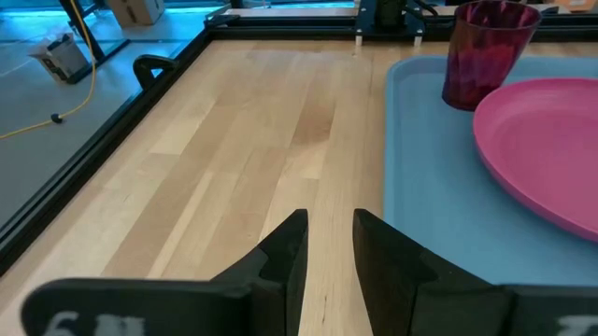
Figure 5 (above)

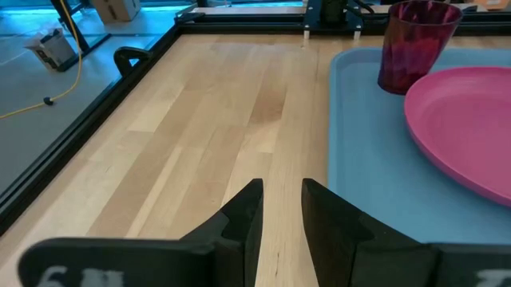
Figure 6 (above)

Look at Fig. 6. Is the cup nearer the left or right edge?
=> right
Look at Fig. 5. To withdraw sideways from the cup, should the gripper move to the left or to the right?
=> left
